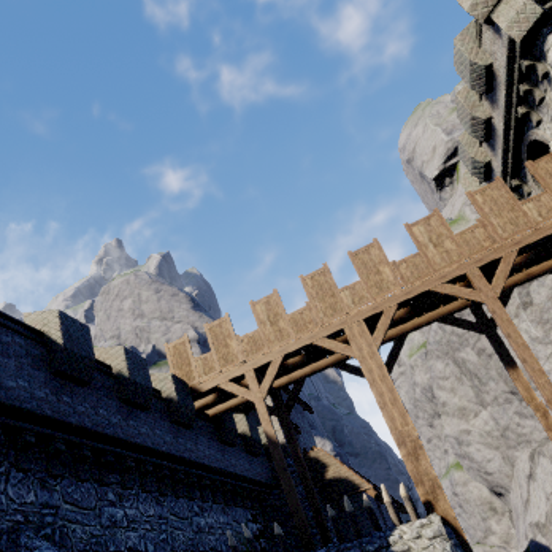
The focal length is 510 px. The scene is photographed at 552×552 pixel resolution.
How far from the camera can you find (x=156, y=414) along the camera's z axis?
53.7ft

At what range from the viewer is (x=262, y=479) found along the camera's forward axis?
76.2 ft

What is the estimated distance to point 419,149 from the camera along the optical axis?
7914 centimetres

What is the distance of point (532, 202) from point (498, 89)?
4.44 metres

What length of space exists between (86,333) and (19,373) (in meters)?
2.85

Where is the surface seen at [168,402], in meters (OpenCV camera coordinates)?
(-3.86, 4.54, 17.40)

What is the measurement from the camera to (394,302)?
17748 mm

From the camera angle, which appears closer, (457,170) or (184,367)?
(184,367)

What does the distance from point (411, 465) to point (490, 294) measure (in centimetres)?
582

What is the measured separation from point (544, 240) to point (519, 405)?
106ft

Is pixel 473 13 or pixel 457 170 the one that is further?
pixel 457 170

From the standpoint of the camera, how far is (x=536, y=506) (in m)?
42.8

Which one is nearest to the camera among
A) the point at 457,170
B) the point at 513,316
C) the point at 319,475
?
the point at 319,475

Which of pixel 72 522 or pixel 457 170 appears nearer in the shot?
pixel 72 522

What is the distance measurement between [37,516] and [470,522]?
59445 mm

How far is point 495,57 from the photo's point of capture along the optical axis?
18.9 meters

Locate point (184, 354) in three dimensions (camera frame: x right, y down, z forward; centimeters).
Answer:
(-365, 314, 1953)

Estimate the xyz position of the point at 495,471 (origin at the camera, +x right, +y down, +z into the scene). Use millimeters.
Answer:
(20517, 18858, 49506)

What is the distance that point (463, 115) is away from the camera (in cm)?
2236

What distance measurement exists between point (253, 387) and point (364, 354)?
158 inches

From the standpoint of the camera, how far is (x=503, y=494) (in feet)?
165

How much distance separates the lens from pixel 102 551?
1122cm

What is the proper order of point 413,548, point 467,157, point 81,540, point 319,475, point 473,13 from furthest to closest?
point 319,475 > point 467,157 > point 473,13 > point 413,548 > point 81,540
